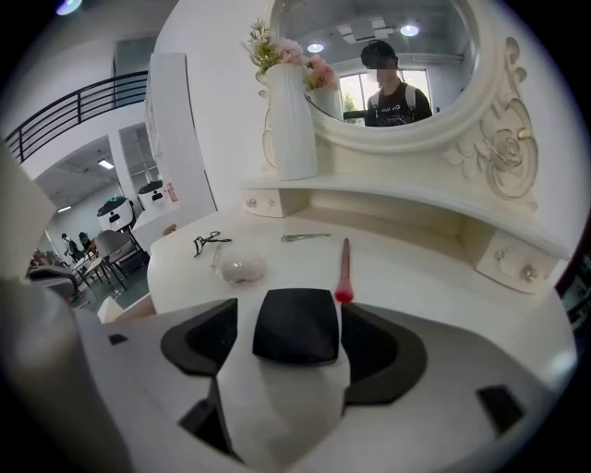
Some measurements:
Of the two, the red-tipped stick at pixel <345, 269> and the small black box at pixel <296, 326>, the farther is the red-tipped stick.
Depth-wise, of pixel <259, 287> and the eyelash curler at pixel <207, 240>, the nearer is pixel <259, 287>.
The depth of pixel <299, 257> is 20.4 cm.
Pixel <375, 210> has a depth from the camera of 27.8 cm.
Measured from the camera, the closer of pixel <182, 239> and pixel <287, 312> is pixel <287, 312>.
Ranking pixel <237, 358> and pixel <275, 272> by depth, the farther comes out as pixel <275, 272>.
The Euclidean distance from the red-tipped stick at pixel <345, 269> to pixel <287, 312> measures 9.1 cm.
